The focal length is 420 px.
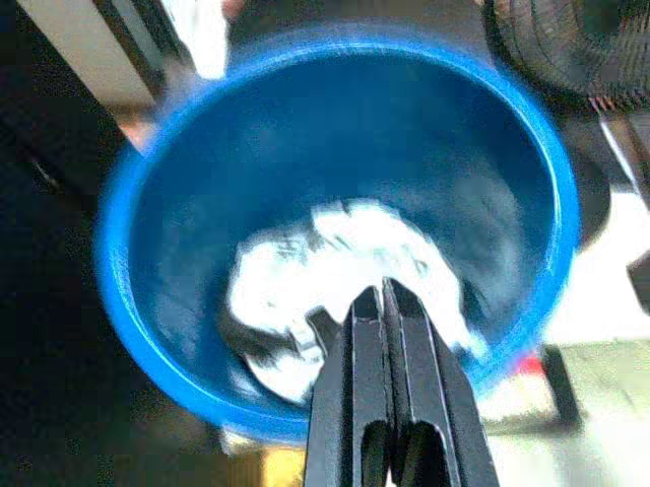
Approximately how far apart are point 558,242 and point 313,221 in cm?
27.4

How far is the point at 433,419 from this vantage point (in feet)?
0.221

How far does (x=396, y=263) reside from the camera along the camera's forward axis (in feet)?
1.421

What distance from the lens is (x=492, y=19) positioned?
474mm

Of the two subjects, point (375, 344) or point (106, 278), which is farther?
point (106, 278)

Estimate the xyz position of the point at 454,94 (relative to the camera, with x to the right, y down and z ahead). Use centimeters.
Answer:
(9.5, -11.2, 31.3)

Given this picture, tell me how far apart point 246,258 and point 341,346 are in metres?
0.350

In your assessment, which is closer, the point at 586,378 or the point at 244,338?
the point at 244,338

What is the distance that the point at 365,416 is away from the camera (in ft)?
0.223

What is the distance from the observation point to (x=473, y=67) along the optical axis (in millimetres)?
293

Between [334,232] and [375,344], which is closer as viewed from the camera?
[375,344]

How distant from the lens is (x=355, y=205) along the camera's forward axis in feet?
1.539

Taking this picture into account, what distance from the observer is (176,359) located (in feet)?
0.740

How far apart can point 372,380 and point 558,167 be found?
0.226 metres

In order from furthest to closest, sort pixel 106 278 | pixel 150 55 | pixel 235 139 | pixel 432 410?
1. pixel 150 55
2. pixel 235 139
3. pixel 106 278
4. pixel 432 410

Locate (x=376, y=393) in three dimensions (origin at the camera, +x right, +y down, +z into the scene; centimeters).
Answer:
(0.8, 2.6, 7.1)

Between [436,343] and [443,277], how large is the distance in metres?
0.363

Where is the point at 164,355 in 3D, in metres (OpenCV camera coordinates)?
(-0.088, 0.060, 0.219)

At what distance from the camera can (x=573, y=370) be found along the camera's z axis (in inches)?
26.50

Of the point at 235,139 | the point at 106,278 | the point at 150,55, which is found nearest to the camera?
the point at 106,278

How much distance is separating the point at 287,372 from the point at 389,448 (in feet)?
1.027

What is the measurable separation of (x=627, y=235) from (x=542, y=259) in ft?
2.142

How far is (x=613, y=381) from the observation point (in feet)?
2.182
